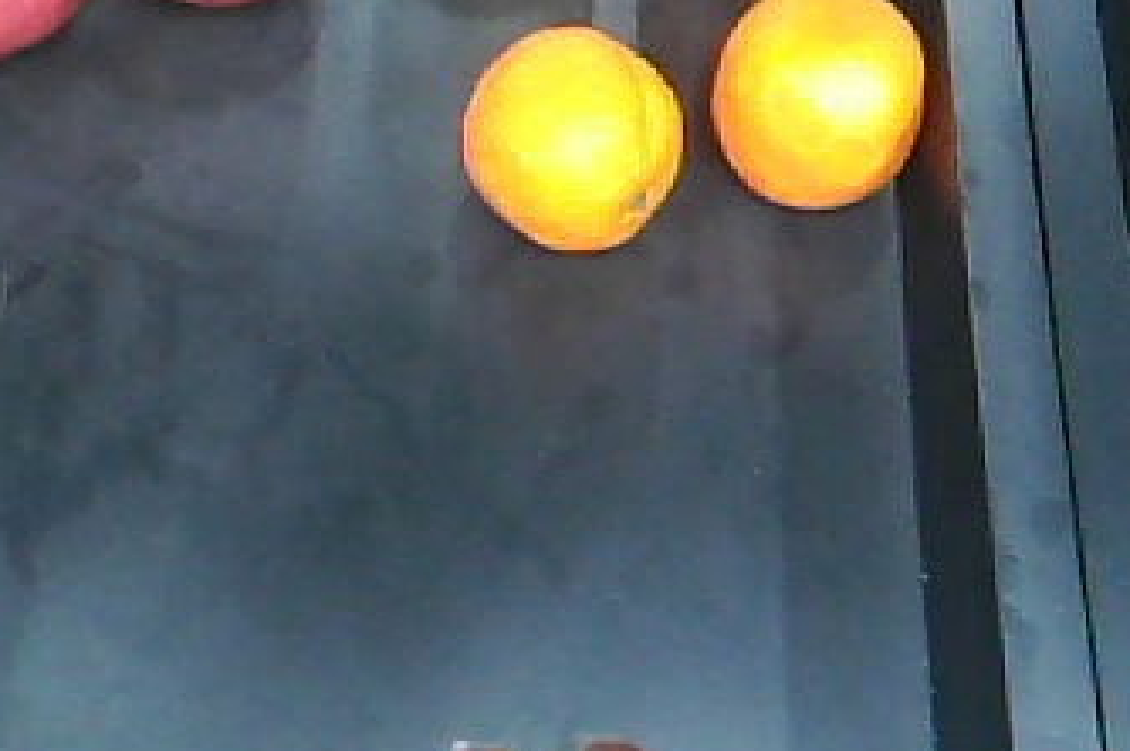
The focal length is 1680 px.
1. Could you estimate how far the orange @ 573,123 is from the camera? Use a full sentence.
From the viewpoint of this photo, the orange @ 573,123 is 54.6 cm away.
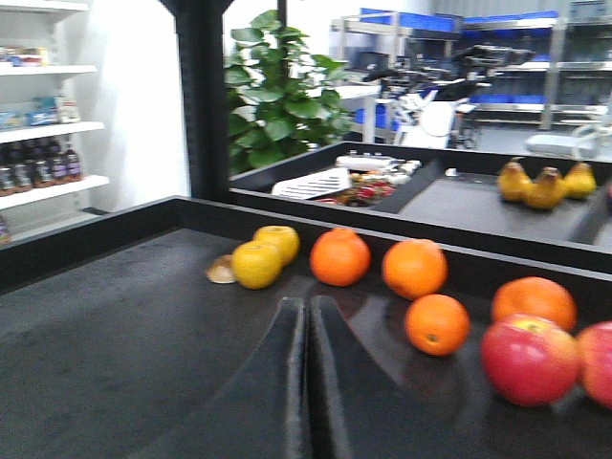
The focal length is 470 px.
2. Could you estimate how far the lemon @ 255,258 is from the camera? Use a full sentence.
From the viewpoint of this photo, the lemon @ 255,258 is 75.0 cm away.
